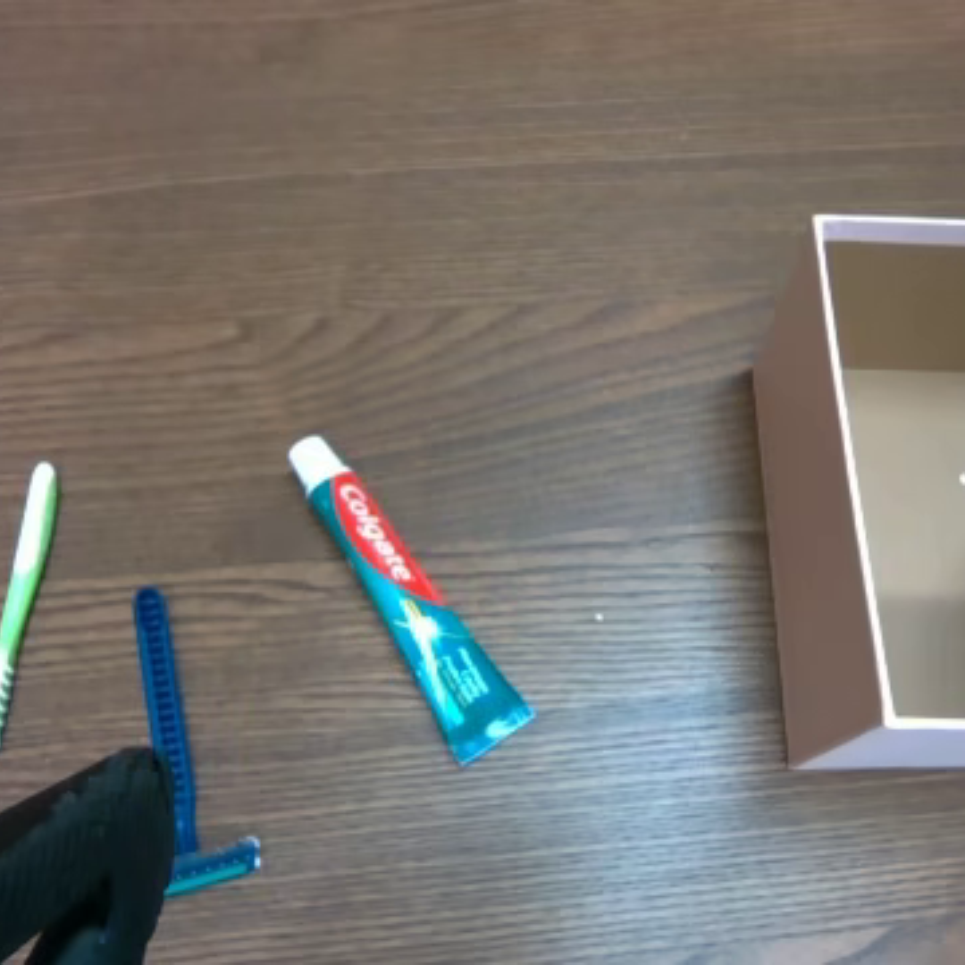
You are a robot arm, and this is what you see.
Operator: If a perception system reported the toothpaste tube's side relative to the gripper in the camera view without error, which side would it report, left or right?
Robot: left
Operator: Seen from the wrist camera, if the toothpaste tube were carried over to a box held by the gripper, which way would the toothpaste tube move, left or right?
Robot: right
